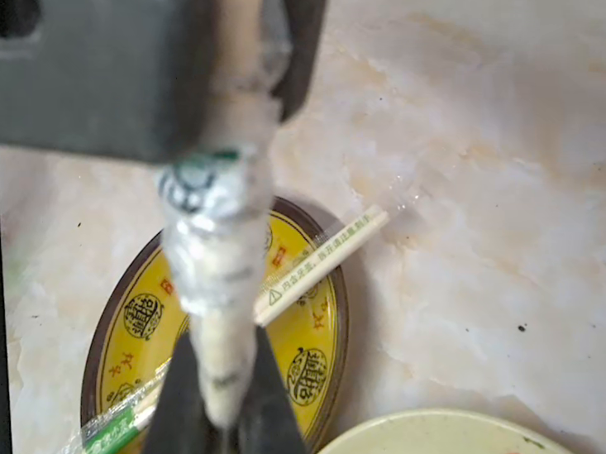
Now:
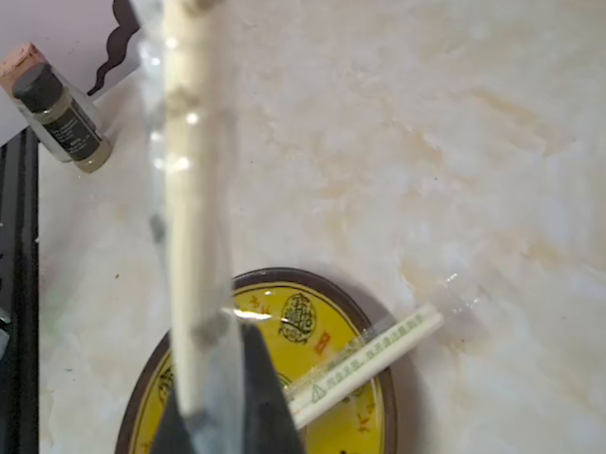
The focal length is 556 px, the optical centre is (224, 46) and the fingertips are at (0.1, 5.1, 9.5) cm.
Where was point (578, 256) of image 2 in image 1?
[508, 151]
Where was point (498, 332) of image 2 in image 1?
[439, 225]
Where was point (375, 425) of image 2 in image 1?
[329, 320]
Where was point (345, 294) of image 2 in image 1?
[299, 209]
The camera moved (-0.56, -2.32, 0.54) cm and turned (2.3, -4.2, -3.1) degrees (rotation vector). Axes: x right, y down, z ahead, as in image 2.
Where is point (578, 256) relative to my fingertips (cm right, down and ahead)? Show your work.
Same point in image 1: (508, 151)
Lens distortion: small, but non-square pixels can throw off triangulation
Depth by eye: about 25.6 cm
Right of the camera: about 16.4 cm
Down from the camera: about 9.1 cm
Offset = (right, down, depth) - fingertips = (16.4, 9.1, 25.6) - (0.1, 5.1, 9.5) = (16.3, 4.0, 16.1) cm
If I closed now, would that point be between the fingertips? no
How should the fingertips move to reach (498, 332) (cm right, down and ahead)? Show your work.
Same point in image 1: (439, 225)
Lens distortion: small, but non-square pixels can throw off triangulation
Depth by eye: about 25.1 cm
Right of the camera: about 12.4 cm
Down from the camera: about 12.1 cm
Offset = (right, down, depth) - fingertips = (12.4, 12.1, 25.1) - (0.1, 5.1, 9.5) = (12.3, 7.0, 15.6) cm
If I closed now, would that point be between the fingertips? no
